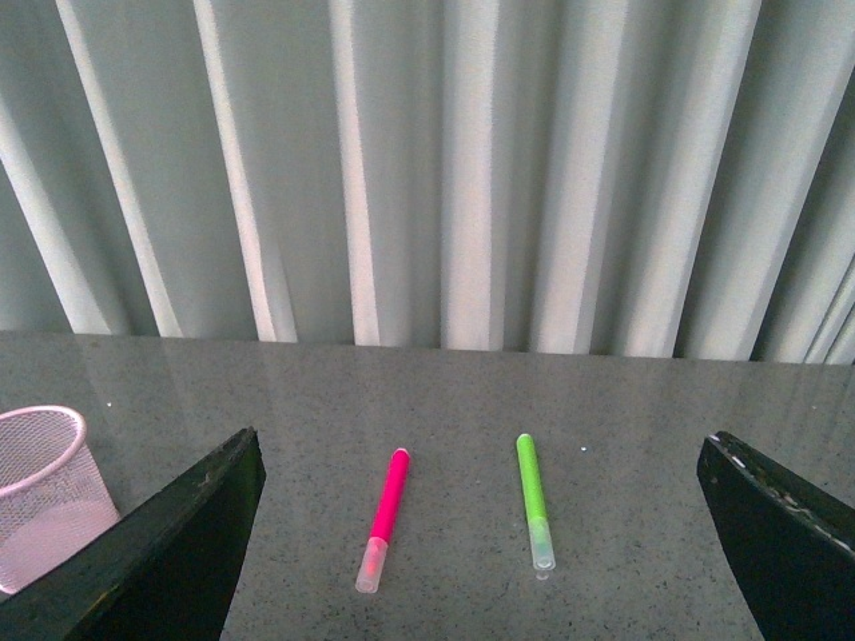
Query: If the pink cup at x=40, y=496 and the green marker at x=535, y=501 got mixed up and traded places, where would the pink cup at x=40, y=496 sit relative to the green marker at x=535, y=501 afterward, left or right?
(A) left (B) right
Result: B
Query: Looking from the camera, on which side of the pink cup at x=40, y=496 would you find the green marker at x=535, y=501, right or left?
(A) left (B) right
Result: B
